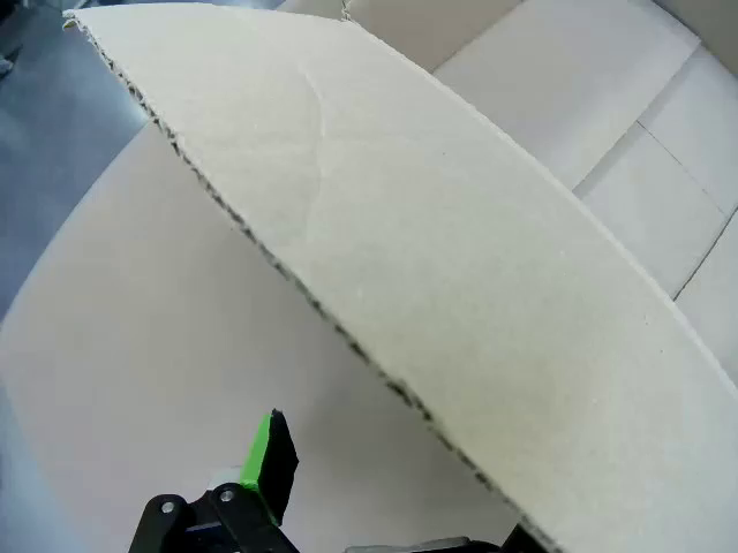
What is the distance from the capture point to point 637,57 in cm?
23.1

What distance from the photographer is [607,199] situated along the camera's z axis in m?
0.228

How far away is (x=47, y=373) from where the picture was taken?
1.010ft

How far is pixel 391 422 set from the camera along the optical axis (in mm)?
240

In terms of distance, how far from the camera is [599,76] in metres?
0.236

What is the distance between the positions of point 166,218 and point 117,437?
183 millimetres

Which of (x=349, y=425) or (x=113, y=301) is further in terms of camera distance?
(x=113, y=301)

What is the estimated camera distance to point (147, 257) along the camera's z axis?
0.961 feet

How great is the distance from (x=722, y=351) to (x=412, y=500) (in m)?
0.225

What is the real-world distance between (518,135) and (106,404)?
37.0cm

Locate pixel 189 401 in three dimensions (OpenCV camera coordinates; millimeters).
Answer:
(-125, 86, 270)

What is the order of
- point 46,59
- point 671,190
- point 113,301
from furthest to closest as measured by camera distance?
point 46,59 → point 113,301 → point 671,190

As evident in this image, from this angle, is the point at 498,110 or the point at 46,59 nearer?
the point at 498,110

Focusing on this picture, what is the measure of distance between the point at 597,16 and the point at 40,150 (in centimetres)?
226.4

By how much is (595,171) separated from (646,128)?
5.7 centimetres

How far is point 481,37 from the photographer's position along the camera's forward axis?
10.12 inches

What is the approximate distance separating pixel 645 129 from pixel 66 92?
91.45 inches

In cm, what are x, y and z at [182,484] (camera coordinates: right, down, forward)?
(-13.6, 15.1, 26.4)

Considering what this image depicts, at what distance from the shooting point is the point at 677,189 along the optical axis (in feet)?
0.712

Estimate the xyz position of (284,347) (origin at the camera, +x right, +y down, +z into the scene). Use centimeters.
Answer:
(-5.2, 4.2, 26.0)

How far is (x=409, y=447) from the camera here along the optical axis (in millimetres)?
236

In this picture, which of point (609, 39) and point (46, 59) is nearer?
point (609, 39)

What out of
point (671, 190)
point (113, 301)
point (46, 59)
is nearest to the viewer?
point (671, 190)
